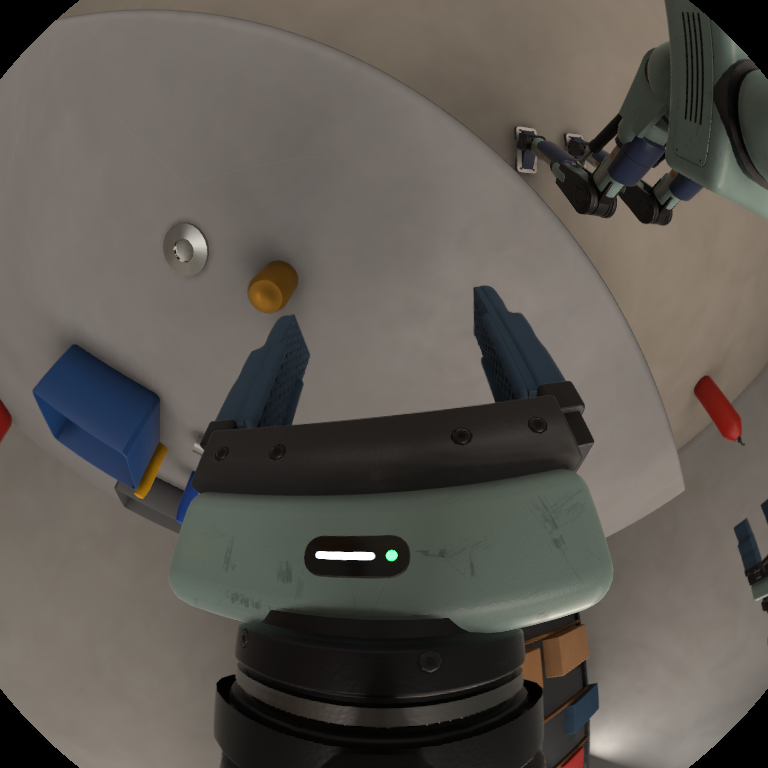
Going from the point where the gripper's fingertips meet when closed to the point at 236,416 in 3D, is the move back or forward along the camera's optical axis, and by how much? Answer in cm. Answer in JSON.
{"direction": "back", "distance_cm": 5.7}

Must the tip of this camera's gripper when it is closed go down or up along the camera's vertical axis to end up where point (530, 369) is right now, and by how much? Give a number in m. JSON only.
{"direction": "down", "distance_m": 0.028}

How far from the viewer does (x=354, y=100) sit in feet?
0.38

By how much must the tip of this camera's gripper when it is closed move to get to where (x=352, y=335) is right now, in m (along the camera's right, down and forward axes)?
(-0.026, -0.006, 0.081)

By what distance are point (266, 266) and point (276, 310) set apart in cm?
3.3

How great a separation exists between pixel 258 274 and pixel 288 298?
26 mm

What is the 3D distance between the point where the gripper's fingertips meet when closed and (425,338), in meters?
0.09

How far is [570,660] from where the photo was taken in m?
1.20

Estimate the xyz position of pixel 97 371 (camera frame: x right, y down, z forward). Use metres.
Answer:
(-0.340, -0.015, 0.233)

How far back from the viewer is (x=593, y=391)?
0.27 m

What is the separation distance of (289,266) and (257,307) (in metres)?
0.04

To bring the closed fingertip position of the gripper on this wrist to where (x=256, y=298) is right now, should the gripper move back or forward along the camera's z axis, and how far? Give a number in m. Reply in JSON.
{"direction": "forward", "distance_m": 0.026}

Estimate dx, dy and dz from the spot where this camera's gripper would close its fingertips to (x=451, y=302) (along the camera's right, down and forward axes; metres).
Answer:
(0.049, -0.028, 0.060)

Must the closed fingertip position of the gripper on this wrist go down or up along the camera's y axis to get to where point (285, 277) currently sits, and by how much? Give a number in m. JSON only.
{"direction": "up", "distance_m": 0.037}

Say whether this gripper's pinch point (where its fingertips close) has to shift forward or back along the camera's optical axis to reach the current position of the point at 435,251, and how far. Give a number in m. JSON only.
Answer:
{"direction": "forward", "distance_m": 0.034}

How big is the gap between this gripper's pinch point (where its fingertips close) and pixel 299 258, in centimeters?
9.0

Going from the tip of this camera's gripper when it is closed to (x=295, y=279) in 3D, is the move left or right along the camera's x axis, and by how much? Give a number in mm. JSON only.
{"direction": "left", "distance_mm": 63}

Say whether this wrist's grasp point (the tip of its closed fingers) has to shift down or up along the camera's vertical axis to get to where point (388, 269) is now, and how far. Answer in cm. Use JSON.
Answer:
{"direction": "up", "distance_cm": 4.7}

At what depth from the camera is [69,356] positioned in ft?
0.69

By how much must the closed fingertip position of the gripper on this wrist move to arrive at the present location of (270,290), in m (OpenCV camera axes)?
(-0.073, -0.027, 0.022)
